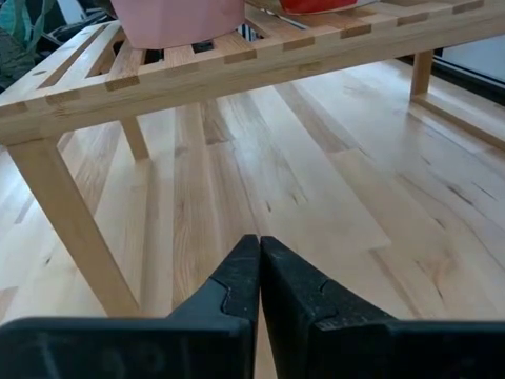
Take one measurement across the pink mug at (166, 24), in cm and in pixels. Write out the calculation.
Physical size ≈ 7.1 cm
Edge pixels: (122, 24), (240, 24)
Size in pixels = 240 − 122 = 118 px
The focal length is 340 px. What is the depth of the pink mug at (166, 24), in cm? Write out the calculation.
Depth = focal length × physical size ÷ size in pixels = 340 × 7.1 ÷ 118 = 20.5 cm
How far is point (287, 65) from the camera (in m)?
0.17
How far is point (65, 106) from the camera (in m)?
0.16
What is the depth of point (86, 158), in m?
0.53
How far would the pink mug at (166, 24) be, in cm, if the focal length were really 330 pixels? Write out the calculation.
Depth = focal length × physical size ÷ size in pixels = 330 × 7.1 ÷ 118 = 19.9 cm
